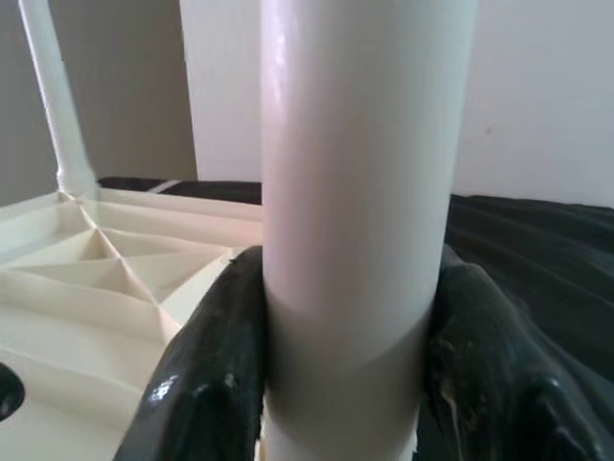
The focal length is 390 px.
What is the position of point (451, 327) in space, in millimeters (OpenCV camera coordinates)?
(24, 17, 64)

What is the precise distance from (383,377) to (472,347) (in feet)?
0.06

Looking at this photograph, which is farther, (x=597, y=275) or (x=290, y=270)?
(x=597, y=275)

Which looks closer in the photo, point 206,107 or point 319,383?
point 319,383

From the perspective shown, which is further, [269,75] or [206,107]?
[206,107]

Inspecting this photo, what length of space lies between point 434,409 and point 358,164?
4.6cm

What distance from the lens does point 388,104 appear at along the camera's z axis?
0.186ft

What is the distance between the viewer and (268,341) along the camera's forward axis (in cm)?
7.3

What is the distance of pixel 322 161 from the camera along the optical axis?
59mm

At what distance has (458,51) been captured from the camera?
2.38 inches

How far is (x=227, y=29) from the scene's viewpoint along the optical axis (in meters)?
0.58

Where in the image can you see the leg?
(356, 192)

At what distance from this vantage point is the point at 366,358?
6.7 cm

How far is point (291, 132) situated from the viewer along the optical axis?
62 millimetres

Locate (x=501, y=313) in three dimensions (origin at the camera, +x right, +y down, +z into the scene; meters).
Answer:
(0.031, 0.014, 0.061)

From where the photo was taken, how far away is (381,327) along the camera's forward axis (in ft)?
0.21

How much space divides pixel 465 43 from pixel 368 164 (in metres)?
0.03

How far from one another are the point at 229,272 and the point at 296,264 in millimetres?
17
